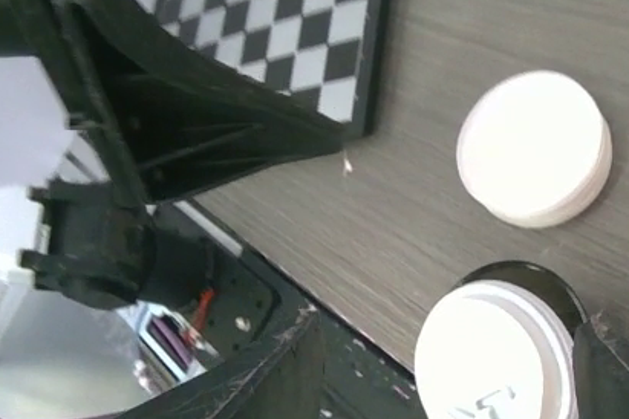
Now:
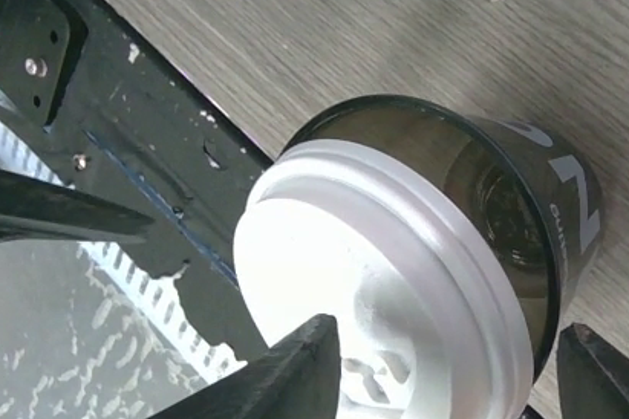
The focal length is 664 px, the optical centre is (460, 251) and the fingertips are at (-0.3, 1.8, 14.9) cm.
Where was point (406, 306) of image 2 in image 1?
[524, 352]
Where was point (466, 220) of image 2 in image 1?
[555, 315]
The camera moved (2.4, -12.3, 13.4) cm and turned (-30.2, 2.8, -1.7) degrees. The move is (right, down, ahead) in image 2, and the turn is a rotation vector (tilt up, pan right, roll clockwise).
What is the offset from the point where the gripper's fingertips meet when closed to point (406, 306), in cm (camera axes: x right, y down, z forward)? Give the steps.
Same point in image 1: (524, 352)
Lens distortion: small
Corrected for the turn = (524, 352) rotated by (30.2, -2.8, 1.7) degrees = (496, -9)
Disparity in y = -9 - 306 = -315 px
Pixels from centre = -9 - 251 = -260 px
Depth = (focal length * move down - pixels from centre * move ahead) / disparity = (664 * (-12.3) - (-260) * 13.4) / (-315) = (-8167.2 - (-3484)) / (-315) = -4683.2 / (-315) = 14.9 cm
Right of the camera = (x - centre x) * depth / focal length = (406 - 460) * 14.9 / 664 = -1.2 cm
Down from the camera = (y - centre y) * depth / focal length = (306 - 251) * 14.9 / 664 = 1.2 cm
Offset = (right, down, depth) - fingertips = (-1.2, 1.2, 14.9) - (-0.3, 1.8, 14.9) = (-0.9, -0.6, 0.0) cm
If I closed now, would that point be between the fingertips? yes
